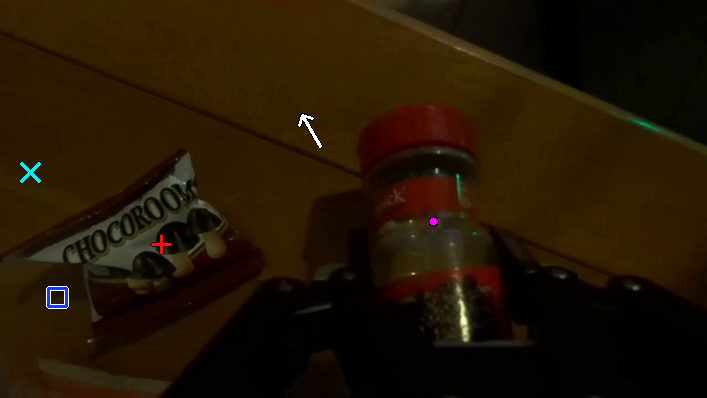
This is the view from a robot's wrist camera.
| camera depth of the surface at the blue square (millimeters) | 240 |
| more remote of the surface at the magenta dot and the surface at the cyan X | surface at the cyan X |
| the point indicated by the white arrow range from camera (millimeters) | 219 |
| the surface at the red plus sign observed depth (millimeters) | 200 |
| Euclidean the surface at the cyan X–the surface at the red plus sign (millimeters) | 96 |
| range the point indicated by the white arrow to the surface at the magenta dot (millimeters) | 110 |
